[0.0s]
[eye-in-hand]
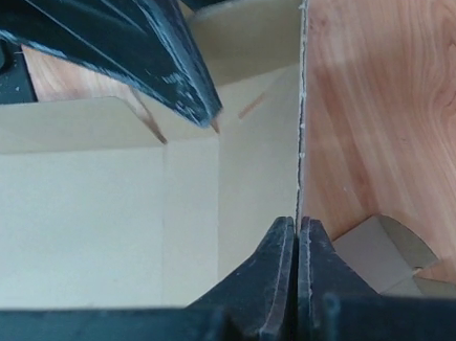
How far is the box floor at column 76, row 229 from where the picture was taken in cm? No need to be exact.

41 cm.

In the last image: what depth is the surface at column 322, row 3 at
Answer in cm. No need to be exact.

38 cm.

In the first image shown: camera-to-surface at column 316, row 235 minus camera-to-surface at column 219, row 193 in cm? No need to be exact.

-27 cm.

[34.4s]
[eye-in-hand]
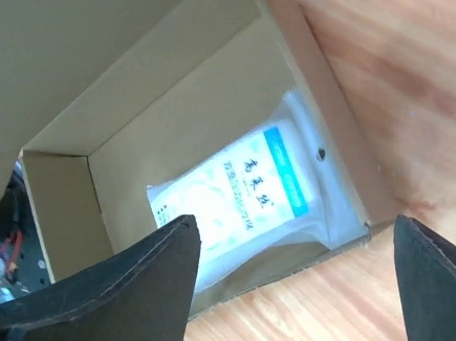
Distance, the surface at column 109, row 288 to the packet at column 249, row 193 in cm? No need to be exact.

20 cm.

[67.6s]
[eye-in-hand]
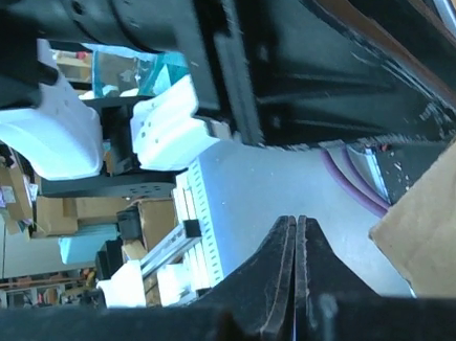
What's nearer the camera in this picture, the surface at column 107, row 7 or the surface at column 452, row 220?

The surface at column 452, row 220.

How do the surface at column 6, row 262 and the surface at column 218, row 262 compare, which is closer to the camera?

The surface at column 218, row 262.

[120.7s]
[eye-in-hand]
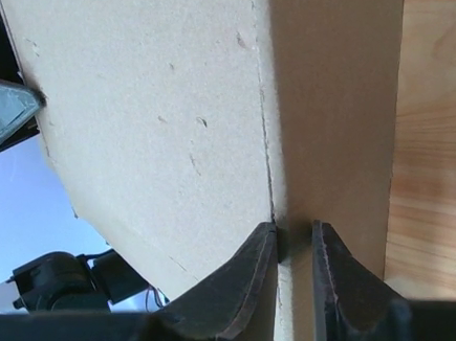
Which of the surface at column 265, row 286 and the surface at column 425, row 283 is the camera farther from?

The surface at column 425, row 283.

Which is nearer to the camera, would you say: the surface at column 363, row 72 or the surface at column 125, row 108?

The surface at column 363, row 72.

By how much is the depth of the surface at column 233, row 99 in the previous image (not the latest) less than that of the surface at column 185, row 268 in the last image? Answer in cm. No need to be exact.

6 cm.

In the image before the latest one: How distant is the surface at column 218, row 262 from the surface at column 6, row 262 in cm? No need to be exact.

490 cm.

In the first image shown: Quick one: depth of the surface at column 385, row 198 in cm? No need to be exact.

37 cm.

